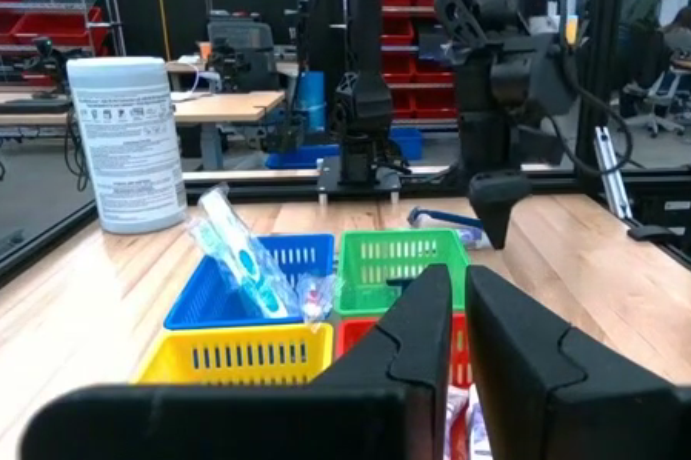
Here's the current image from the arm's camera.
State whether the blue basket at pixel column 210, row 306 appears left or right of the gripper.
Left.
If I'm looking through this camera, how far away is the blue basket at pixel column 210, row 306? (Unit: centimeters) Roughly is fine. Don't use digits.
Thirty-nine centimetres.
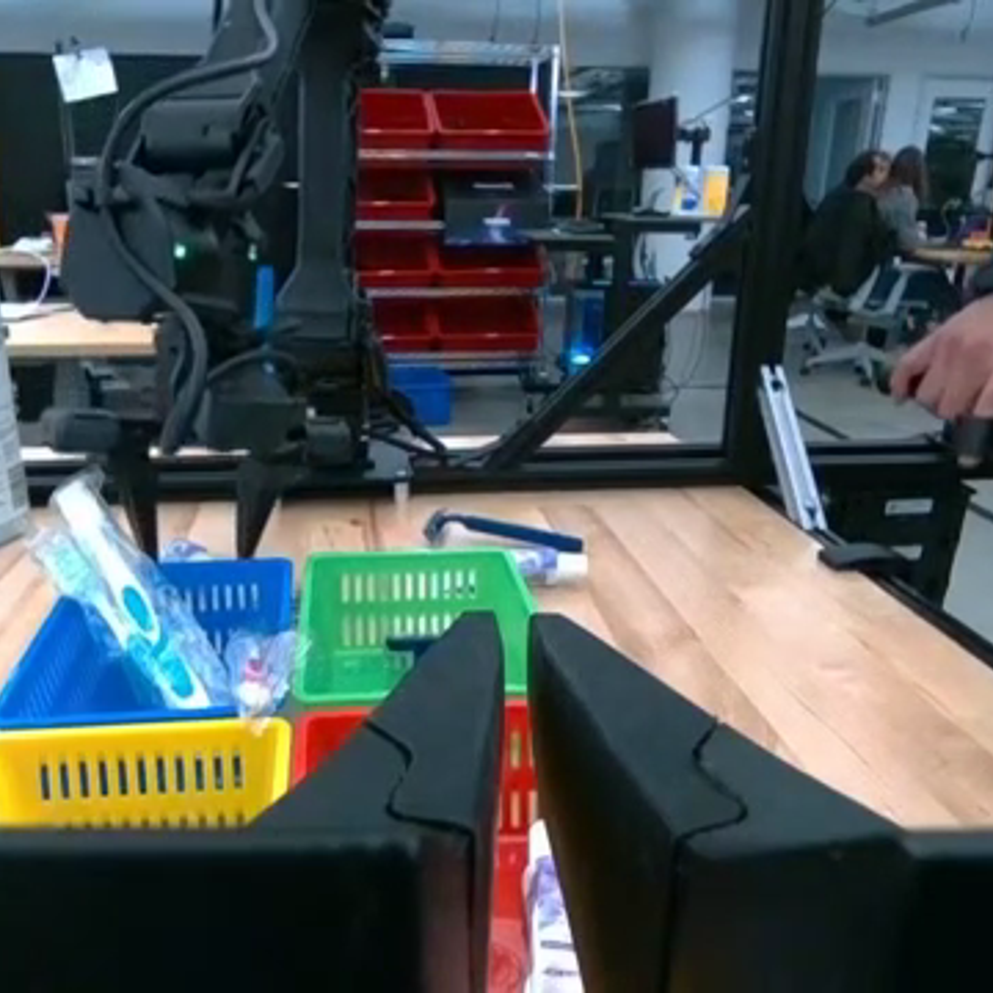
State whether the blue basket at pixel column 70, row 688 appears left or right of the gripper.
Left.
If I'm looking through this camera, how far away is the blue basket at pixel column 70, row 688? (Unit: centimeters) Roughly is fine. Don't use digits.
Thirty-nine centimetres.
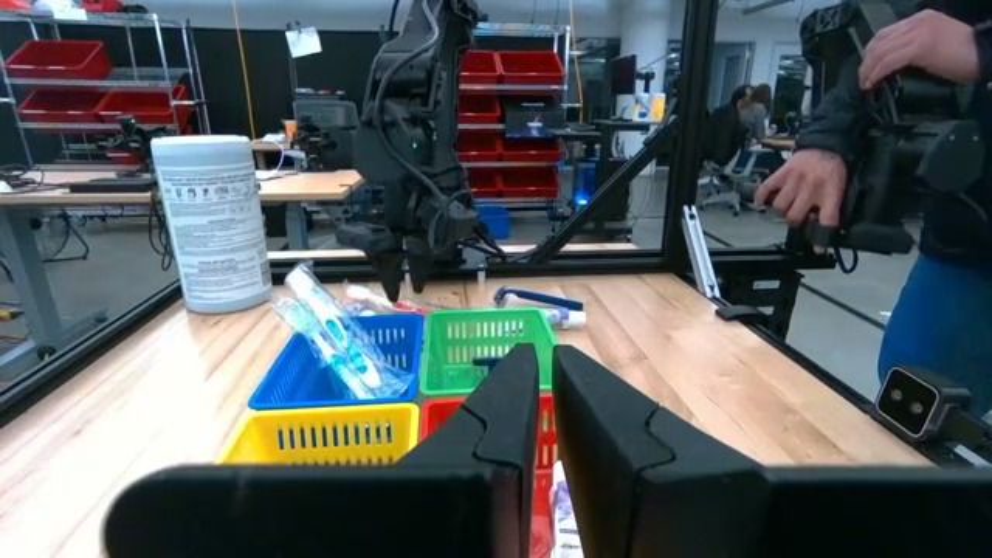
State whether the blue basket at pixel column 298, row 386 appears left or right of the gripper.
Left.
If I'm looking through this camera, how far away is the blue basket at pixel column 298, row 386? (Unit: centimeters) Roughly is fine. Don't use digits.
Thirty-nine centimetres.
